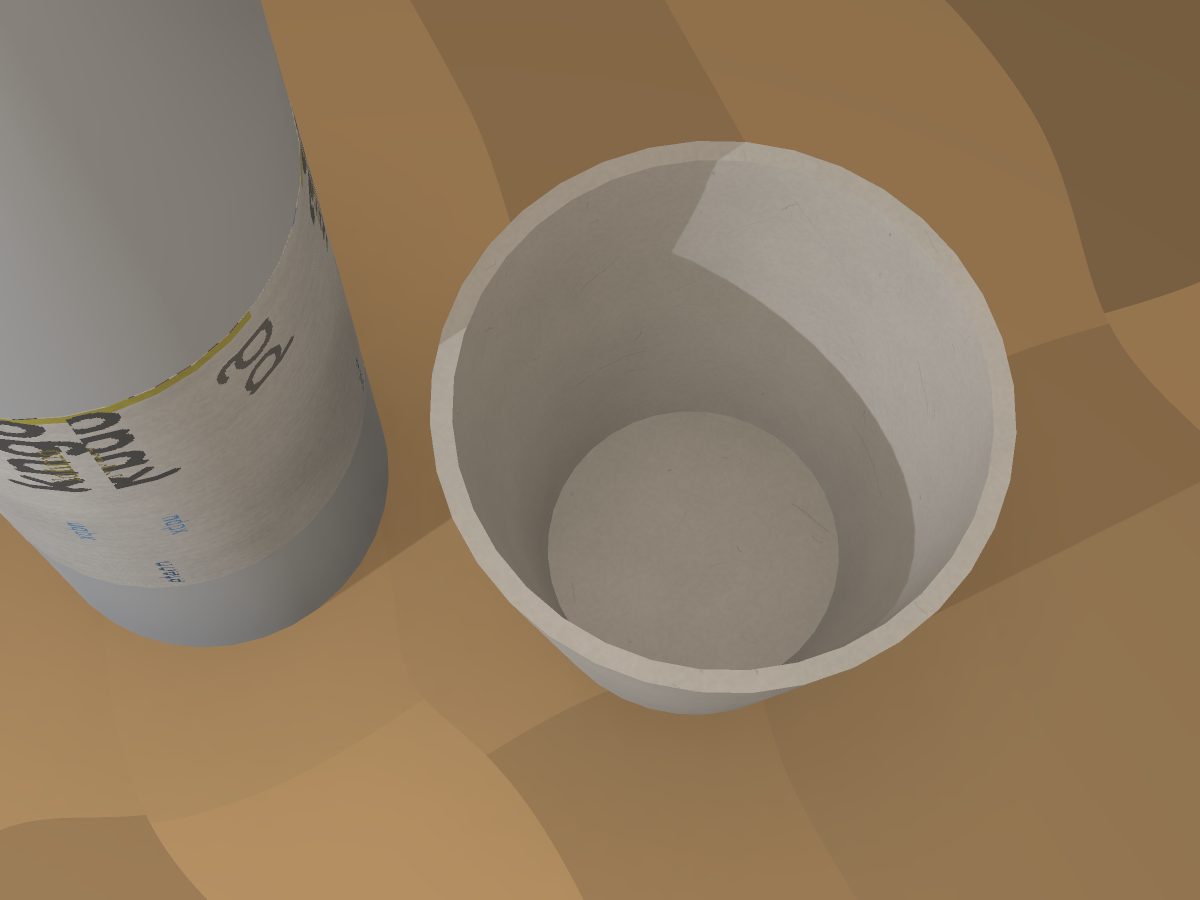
[INFO] the cup at <722, 421> width (real): 7.8 cm
